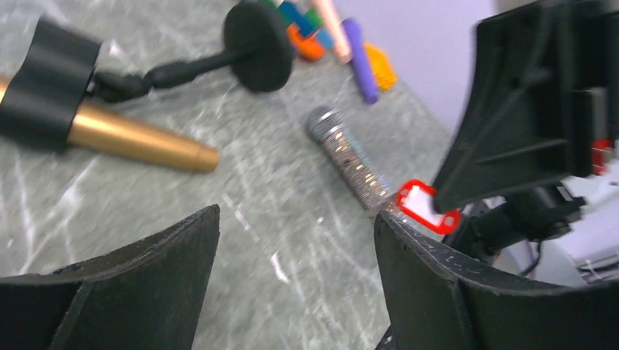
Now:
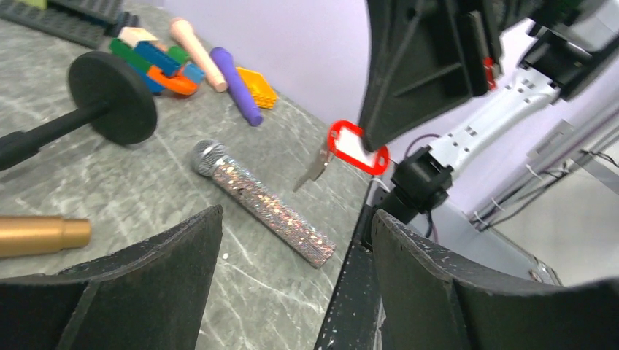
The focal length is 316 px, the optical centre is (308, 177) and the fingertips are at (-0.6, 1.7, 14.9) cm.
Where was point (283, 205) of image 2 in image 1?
[384, 187]
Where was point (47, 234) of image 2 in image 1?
[188, 153]
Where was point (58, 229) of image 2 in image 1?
[196, 152]
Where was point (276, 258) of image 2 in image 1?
[365, 237]
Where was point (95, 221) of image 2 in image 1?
[220, 154]
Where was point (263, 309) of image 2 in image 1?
[344, 281]
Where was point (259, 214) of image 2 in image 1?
[358, 190]
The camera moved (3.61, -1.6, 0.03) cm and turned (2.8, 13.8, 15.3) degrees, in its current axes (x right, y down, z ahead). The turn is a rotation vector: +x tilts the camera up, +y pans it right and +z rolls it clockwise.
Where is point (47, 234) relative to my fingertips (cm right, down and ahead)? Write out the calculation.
In image 1: (188, 153)
Lens distortion: too large to triangulate
Depth by eye ≈ 25.2 cm
Right of the camera ≈ -21.2 cm
Down from the camera ≈ 4.6 cm
From the fingertips = (right, down, depth) - fingertips = (-21.2, 4.6, 25.2) - (-0.6, 1.7, 14.9) = (-20.6, 2.9, 10.3) cm
If I closed now, would that point be between the fingertips? no
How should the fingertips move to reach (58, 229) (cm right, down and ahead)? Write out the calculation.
In image 1: (196, 152)
Lens distortion: too large to triangulate
Depth by eye ≈ 25.9 cm
Right of the camera ≈ -20.8 cm
Down from the camera ≈ 4.4 cm
From the fingertips = (right, down, depth) - fingertips = (-20.8, 4.4, 25.9) - (-0.6, 1.7, 14.9) = (-20.2, 2.7, 11.0) cm
If I closed now, would that point be between the fingertips? no
